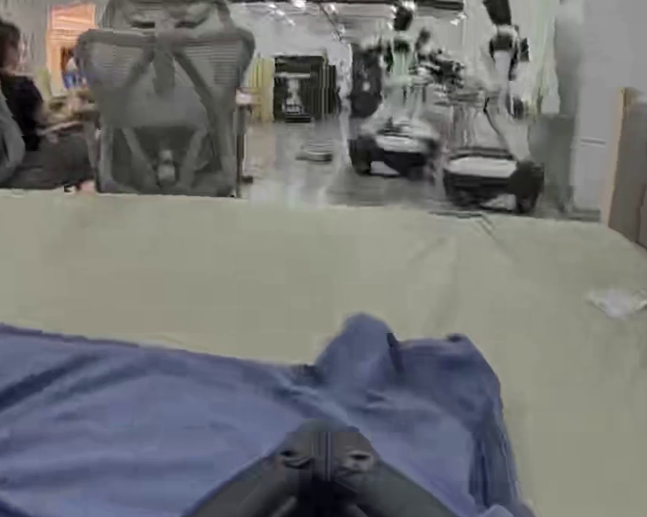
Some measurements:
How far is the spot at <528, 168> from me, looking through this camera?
2716 millimeters

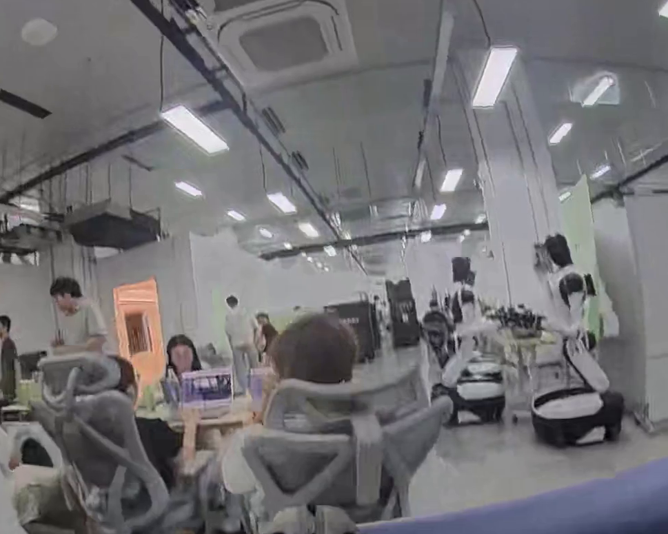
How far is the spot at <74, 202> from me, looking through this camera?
6367 millimeters

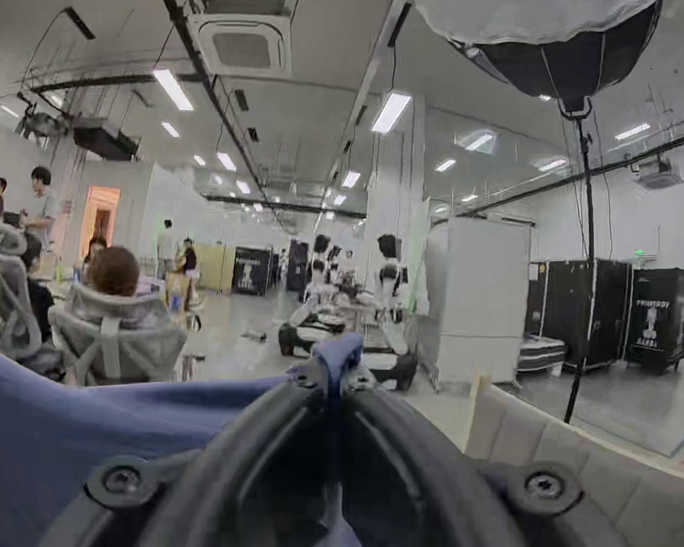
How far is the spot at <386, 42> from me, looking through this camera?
3155 millimeters

